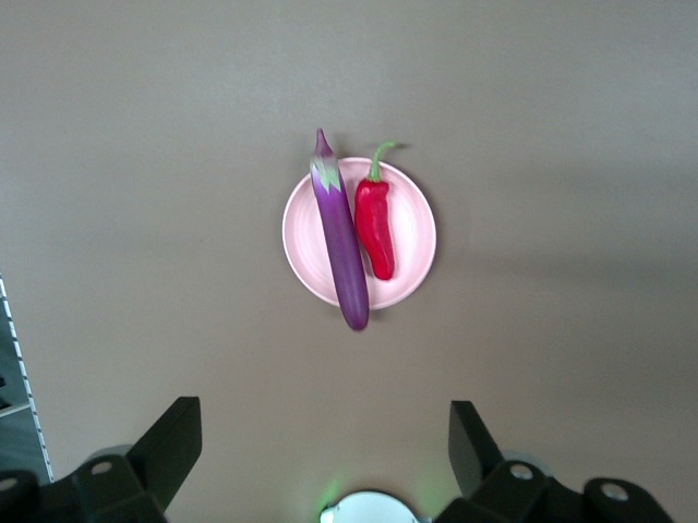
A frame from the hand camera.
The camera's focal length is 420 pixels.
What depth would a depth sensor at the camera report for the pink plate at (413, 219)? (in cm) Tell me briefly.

53.6 cm from the camera.

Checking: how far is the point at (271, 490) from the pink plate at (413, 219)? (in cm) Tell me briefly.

Around 54.6 cm.

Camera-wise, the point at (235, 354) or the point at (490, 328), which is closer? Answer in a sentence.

The closer one is the point at (490, 328).

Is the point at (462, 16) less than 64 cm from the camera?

yes

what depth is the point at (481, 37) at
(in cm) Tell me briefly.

Roughly 46.8 cm.

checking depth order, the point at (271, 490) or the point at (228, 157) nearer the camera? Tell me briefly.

the point at (228, 157)

